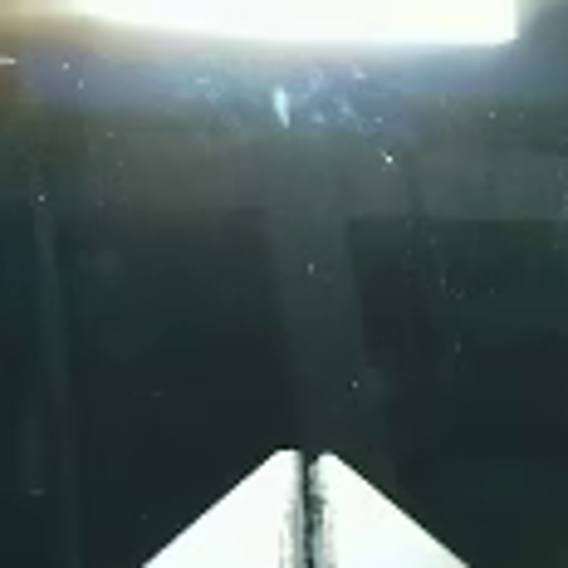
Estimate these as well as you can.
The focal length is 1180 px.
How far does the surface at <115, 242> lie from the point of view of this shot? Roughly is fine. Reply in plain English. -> It's roughly 25 in from the lens.
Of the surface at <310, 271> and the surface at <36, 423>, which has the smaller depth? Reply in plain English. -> That's the surface at <36, 423>.
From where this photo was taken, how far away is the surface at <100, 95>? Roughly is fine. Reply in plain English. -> 27 in, roughly.
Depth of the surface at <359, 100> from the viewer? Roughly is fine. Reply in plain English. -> 30 in or so.
